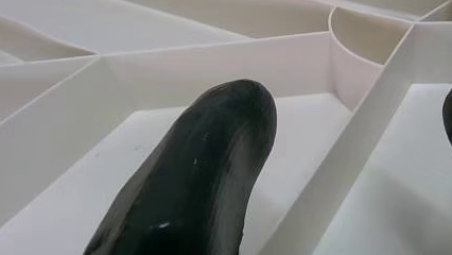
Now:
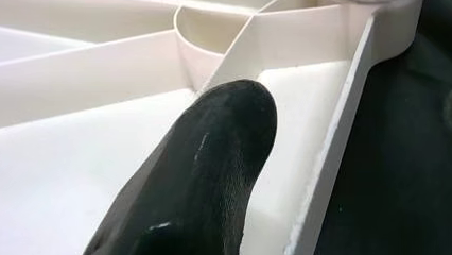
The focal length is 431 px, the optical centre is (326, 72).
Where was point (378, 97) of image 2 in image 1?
out of view
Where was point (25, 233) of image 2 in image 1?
hidden
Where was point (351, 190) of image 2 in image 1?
out of view
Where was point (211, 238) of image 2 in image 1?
on the gripper
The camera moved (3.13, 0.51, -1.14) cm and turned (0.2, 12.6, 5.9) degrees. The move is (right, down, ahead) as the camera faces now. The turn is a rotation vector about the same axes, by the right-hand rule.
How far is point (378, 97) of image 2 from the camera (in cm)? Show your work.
In image 1: out of view, so can't triangulate
Depth by eye ≈ 22.2 cm
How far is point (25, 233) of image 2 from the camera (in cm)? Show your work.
In image 1: hidden, so can't triangulate
Depth by eye ≈ 14.7 cm
